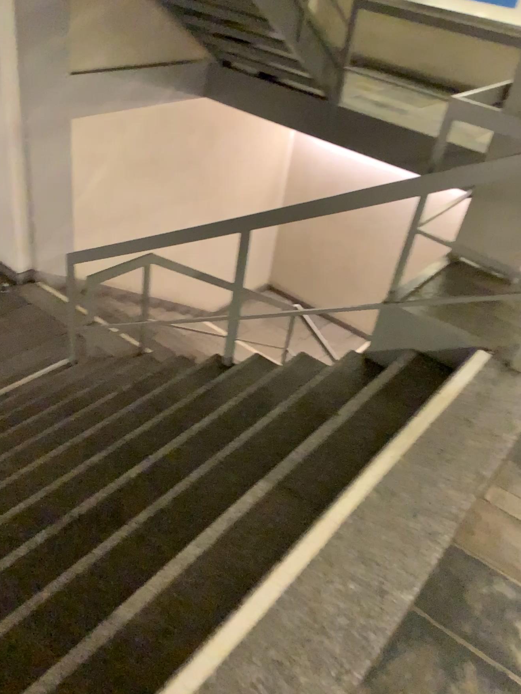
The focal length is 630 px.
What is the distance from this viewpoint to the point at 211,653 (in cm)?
144

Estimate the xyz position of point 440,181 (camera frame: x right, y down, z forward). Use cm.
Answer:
(72, -66, 251)

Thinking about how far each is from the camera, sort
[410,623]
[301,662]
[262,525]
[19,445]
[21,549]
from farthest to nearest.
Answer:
[19,445] → [21,549] → [262,525] → [410,623] → [301,662]

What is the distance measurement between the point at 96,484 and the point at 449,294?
1880 millimetres

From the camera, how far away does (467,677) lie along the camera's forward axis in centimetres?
148

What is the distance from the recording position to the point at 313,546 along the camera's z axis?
1767 millimetres

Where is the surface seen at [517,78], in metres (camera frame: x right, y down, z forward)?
(1.21, -1.26, 2.93)

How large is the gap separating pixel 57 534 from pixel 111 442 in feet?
2.30

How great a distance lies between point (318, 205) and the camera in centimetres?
292

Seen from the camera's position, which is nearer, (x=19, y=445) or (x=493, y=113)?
(x=493, y=113)

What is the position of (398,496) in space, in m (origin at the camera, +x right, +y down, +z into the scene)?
(0.43, 0.46, 1.94)

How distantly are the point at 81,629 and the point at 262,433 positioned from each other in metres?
1.07

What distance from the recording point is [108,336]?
15.6 ft

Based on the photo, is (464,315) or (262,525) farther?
(464,315)

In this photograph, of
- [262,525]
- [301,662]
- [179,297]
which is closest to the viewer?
[301,662]

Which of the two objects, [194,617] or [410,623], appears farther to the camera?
[194,617]

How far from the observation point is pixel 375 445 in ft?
7.48

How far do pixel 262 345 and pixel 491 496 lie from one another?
202 centimetres

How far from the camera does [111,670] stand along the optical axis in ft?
5.07

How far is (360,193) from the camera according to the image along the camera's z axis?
2.85 meters

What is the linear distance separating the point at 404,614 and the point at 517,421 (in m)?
0.99

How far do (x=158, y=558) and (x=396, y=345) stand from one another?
4.86 ft

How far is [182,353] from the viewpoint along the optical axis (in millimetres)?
4134
